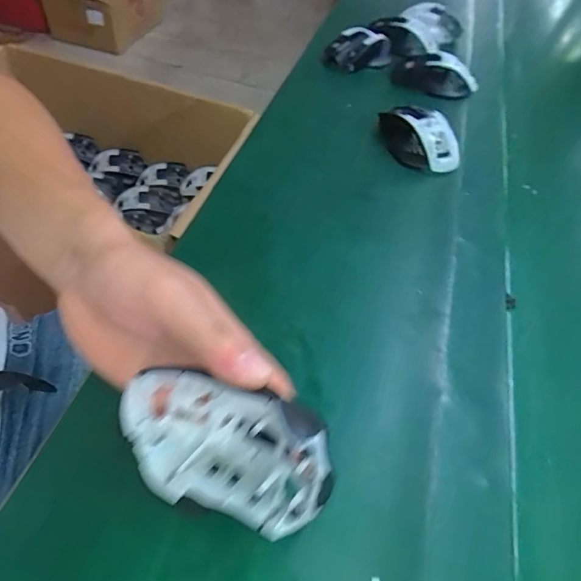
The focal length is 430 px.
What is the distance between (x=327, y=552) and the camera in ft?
0.823

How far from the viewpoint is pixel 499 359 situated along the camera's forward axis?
0.336 m

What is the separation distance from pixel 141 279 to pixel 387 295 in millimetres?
221

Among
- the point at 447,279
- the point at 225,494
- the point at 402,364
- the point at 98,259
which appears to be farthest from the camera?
the point at 447,279

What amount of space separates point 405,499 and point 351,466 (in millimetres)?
39

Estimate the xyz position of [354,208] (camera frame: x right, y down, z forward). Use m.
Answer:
(0.067, -0.086, 0.449)

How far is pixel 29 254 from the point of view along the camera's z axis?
0.280 meters

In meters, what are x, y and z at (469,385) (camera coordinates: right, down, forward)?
(0.134, 0.071, 0.320)

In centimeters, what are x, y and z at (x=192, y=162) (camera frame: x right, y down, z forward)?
(-19.6, -25.7, 85.4)

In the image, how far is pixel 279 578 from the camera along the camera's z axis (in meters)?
0.241

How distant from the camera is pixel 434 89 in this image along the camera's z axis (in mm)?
574

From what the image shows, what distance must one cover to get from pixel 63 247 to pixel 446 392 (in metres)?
0.277

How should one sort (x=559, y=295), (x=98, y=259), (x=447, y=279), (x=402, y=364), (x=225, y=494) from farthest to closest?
1. (x=559, y=295)
2. (x=447, y=279)
3. (x=402, y=364)
4. (x=98, y=259)
5. (x=225, y=494)

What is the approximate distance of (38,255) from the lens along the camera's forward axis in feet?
0.900

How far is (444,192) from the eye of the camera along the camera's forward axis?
1.459 ft

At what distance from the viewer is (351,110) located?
1.774ft

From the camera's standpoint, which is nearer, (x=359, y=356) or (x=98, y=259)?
(x=98, y=259)

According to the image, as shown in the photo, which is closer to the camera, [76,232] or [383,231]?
[76,232]

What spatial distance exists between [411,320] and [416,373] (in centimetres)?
4.9

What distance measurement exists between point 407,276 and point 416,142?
177 millimetres

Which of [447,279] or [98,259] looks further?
[447,279]

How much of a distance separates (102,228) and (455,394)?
0.266m

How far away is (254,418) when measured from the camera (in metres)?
0.235
